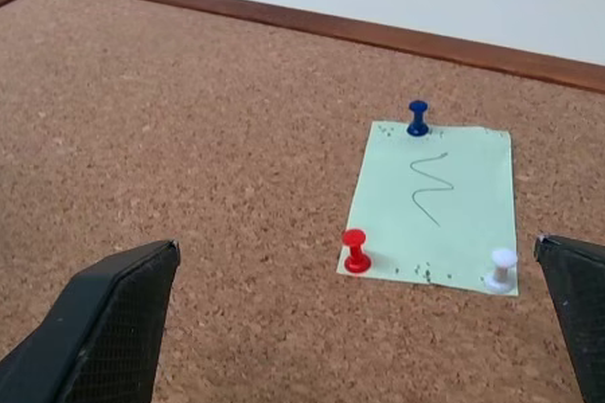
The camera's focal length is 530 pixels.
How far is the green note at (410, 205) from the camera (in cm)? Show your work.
Actual span ~ 5.1 cm
Edges: (351, 202), (515, 212)
Span in the image = sqrt((515 - 351)**2 + (212 - 202)**2) = 164 px
Distance = focal length * actual span / span in the image = 530 * 5.1 / 164 = 16.5 cm
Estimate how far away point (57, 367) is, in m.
0.062
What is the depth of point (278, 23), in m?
0.270
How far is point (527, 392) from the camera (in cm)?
12.4
